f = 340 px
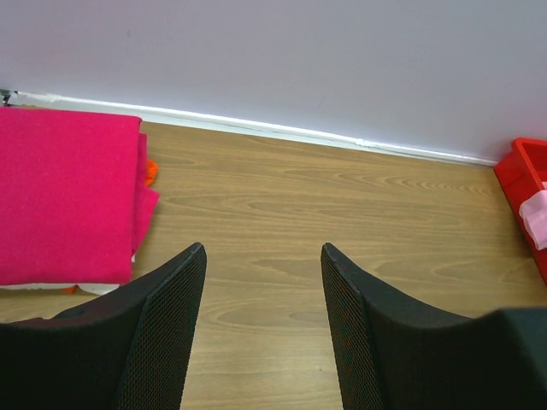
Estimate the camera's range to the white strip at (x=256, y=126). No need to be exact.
0.60 meters
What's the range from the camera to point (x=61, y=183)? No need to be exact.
0.39 meters
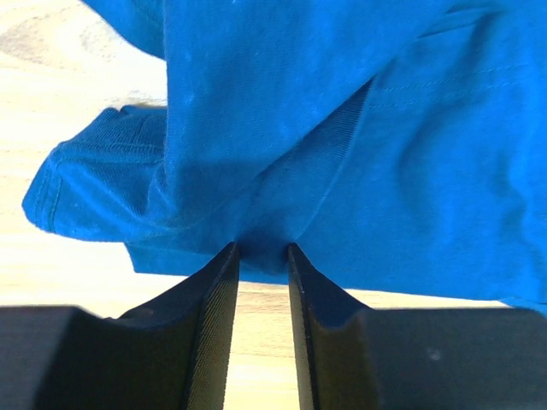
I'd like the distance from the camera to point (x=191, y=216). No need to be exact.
0.11 meters
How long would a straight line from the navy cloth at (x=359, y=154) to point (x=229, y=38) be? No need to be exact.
0.07 meters
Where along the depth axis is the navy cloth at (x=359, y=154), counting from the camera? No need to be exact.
0.14 meters
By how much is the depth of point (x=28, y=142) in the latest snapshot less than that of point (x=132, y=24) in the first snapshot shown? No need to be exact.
0.29 meters
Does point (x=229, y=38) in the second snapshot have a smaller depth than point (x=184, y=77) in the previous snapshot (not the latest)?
yes
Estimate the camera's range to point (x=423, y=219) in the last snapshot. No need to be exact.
0.14 meters
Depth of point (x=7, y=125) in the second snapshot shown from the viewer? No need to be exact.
0.15 meters
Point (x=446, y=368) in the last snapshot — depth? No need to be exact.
0.03 meters
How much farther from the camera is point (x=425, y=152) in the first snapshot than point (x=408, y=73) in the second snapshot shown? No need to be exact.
0.54 meters
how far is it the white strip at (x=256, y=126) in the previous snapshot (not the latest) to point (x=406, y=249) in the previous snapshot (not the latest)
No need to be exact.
0.33 meters
